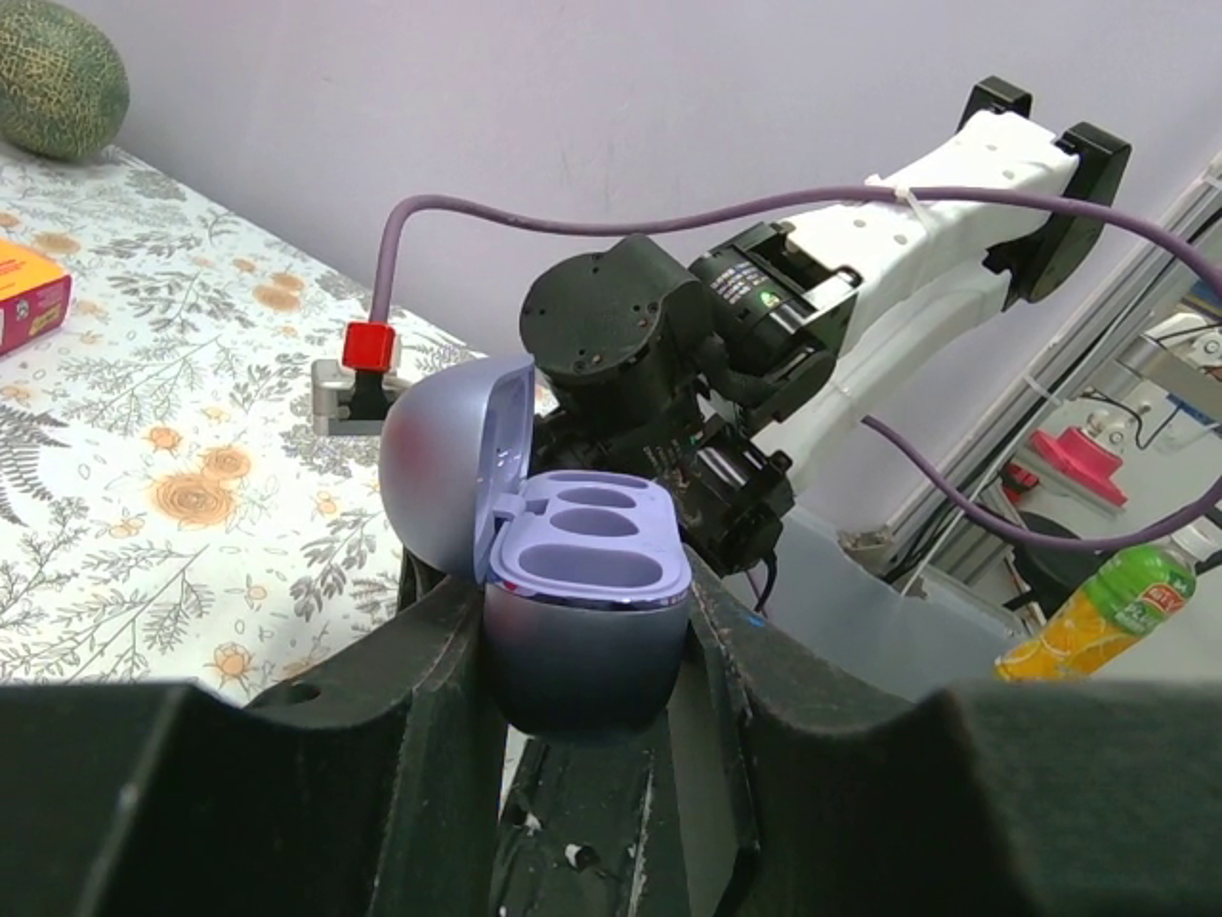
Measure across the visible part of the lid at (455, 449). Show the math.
True span ≈ 2.8 cm
Endpoints: (440, 571), (466, 362)
Apparent span = √((466 - 440)² + (571 - 362)²) = 211 px
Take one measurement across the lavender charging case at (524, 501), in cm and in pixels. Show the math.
True span ≈ 5.3 cm
Endpoints: (446, 370), (654, 718)
Apparent span = √((654 - 446)² + (718 - 370)²) = 405 px
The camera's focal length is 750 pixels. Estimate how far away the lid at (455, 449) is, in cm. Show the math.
Distance from the camera = focal length · true span / apparent span = 750 · 2.8 / 211 = 10.0 cm
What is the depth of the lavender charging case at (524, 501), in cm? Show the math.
Distance from the camera = focal length · true span / apparent span = 750 · 5.3 / 405 = 9.8 cm
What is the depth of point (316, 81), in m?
0.722
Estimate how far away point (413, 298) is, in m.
0.801
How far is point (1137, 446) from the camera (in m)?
1.351
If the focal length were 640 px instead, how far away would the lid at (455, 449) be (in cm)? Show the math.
Distance from the camera = focal length · true span / apparent span = 640 · 2.8 / 211 = 8.5 cm
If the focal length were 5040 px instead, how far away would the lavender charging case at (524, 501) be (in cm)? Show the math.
Distance from the camera = focal length · true span / apparent span = 5040 · 5.3 / 405 = 66.0 cm
